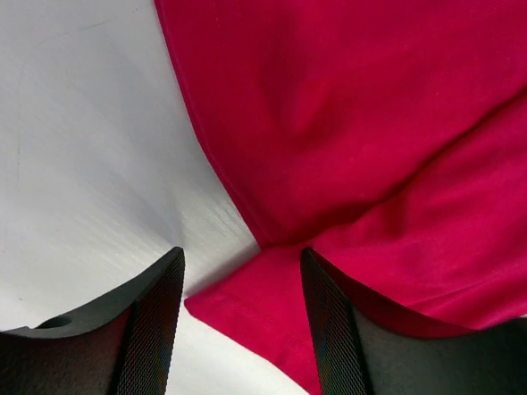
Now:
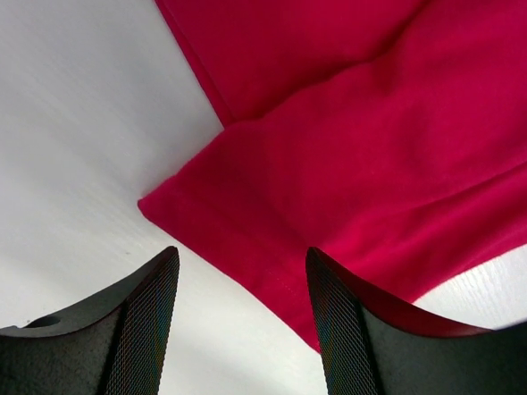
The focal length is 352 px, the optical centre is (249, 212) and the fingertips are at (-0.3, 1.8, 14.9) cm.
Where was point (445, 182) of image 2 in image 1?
[439, 288]
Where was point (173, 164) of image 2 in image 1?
[221, 276]
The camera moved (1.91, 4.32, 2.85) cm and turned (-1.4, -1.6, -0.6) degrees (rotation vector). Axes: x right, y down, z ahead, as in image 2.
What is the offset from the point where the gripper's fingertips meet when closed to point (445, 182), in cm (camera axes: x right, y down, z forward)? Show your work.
Match in image 1: (439, 288)
Lens distortion: small
With the camera's turn undone = (439, 288) rotated by (1.4, 1.6, 0.6) degrees = (450, 282)
Parallax in y = 282 - 182 = 100 px
Pixels from centre = 282 - 212 = 70 px
Depth = (focal length · move down - pixels from centre · move ahead) / parallax = (352 · 4.32 - 70 · 2.85) / 100 = (1520.64 - 199.5) / 100 = 1321.14 / 100 = 13.2 cm
Right of the camera = (x - centre x) · depth / focal length = (445 - 249) · 13.2 / 352 = 7.3 cm
Down from the camera = (y - centre y) · depth / focal length = (182 - 212) · 13.2 / 352 = -1.1 cm
From the fingertips = (right, down, depth) - fingertips = (7.3, -1.1, 13.2) - (-0.3, 1.8, 14.9) = (7.6, -2.9, -1.7) cm
Between the fingers? no
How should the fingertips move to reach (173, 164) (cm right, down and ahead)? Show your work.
Match in image 1: (221, 276)
Lens distortion: small
With the camera's turn undone = (221, 276) rotated by (1.4, 1.6, 0.6) degrees = (230, 267)
Parallax in y = 267 - 164 = 103 px
Pixels from centre = 267 - 212 = 55 px
Depth = (focal length · move down - pixels from centre · move ahead) / parallax = (352 · 4.32 - 55 · 2.85) / 103 = (1520.64 - 156.75) / 103 = 1363.89 / 103 = 13.2 cm
Right of the camera = (x - centre x) · depth / focal length = (173 - 249) · 13.2 / 352 = -2.8 cm
Down from the camera = (y - centre y) · depth / focal length = (164 - 212) · 13.2 / 352 = -1.8 cm
From the fingertips = (right, down, depth) - fingertips = (-2.8, -1.8, 13.2) - (-0.3, 1.8, 14.9) = (-2.5, -3.6, -1.7) cm
Between the fingers? no
